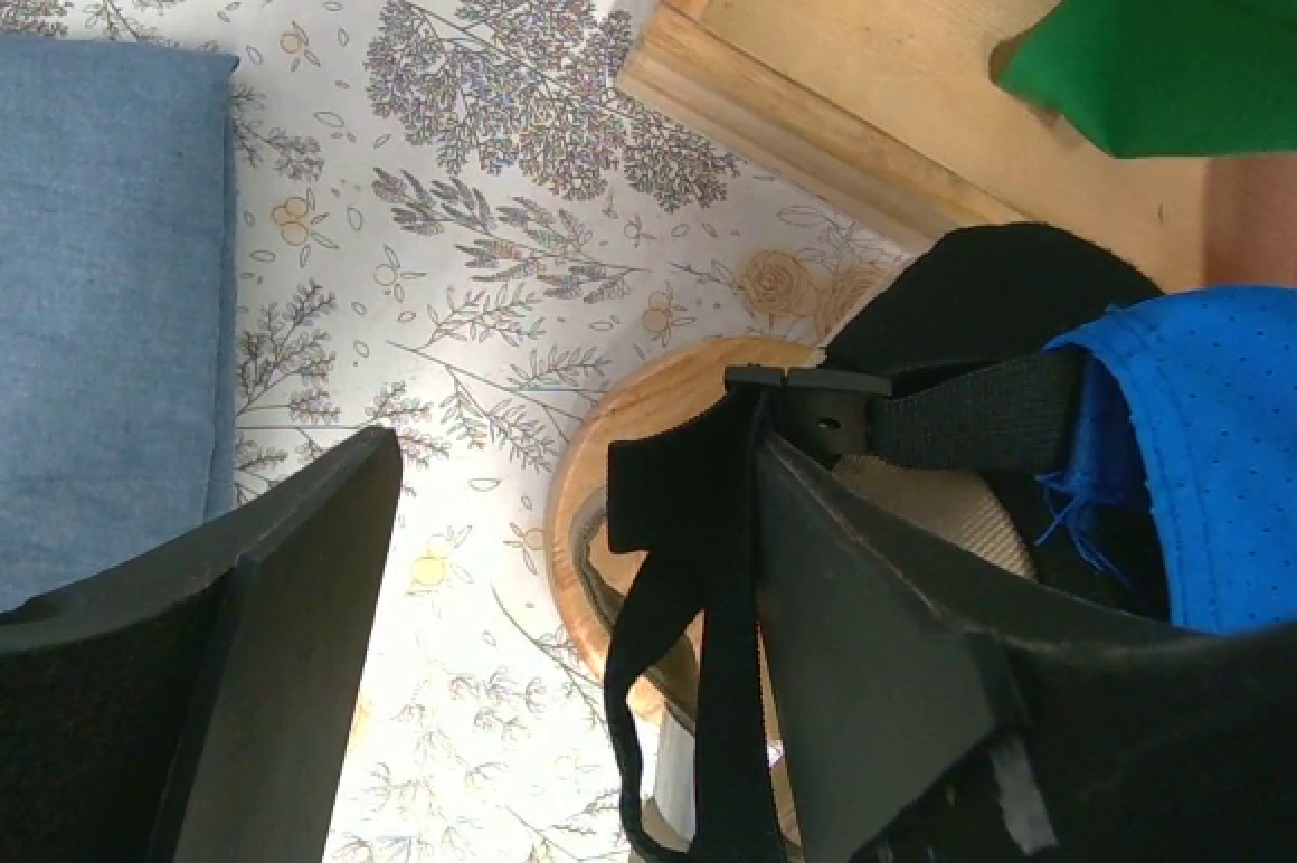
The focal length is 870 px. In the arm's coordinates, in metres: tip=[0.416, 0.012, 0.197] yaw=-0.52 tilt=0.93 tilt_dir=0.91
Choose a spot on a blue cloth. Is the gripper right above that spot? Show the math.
Blue cloth: pixel (52, 193)
Where the gripper would land: (486, 409)
Gap right in the image ≈ -0.145 m
Gap up in the image ≈ 0.072 m
Image right, in the arm's axes = (cos(yaw), sin(yaw)) = (cos(-0.52), sin(-0.52)) = (0.868, -0.497)
Image up, in the arm's axes = (-sin(yaw), cos(yaw)) = (0.497, 0.868)
Move = gap right · image right + gap up · image up = -0.145 · (0.868, -0.497) + 0.072 · (0.497, 0.868) = (-0.090, 0.135) m
New position = tip + move = (0.416, 0.012) + (-0.090, 0.135) = (0.326, 0.147) m
Length of the move = √((-0.090)² + 0.135²) = 0.162 m
Lined up (within 0.02 m)? 0.162 ≥ 0.02, so no
